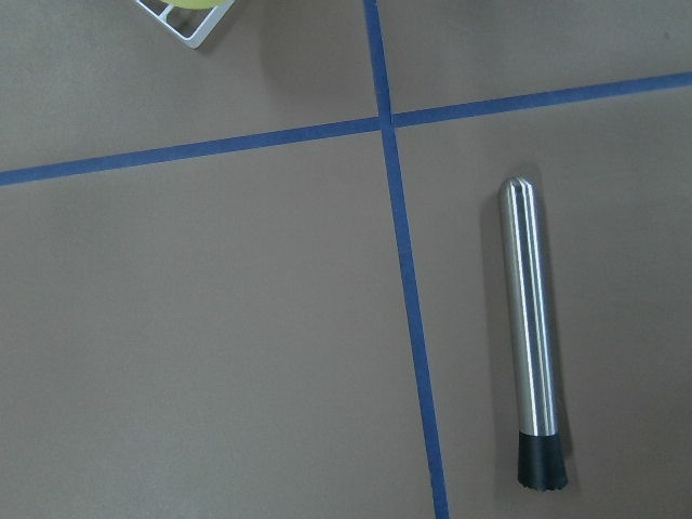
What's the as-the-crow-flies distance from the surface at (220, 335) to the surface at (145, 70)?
19.7 cm.
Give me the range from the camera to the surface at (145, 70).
36.0 cm.
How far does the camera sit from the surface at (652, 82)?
35.2 cm.
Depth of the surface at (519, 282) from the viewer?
34.1 cm.
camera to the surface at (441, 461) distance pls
35.9 cm.
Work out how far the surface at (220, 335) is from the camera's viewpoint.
36.1 cm.
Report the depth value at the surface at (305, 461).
36.1 cm.
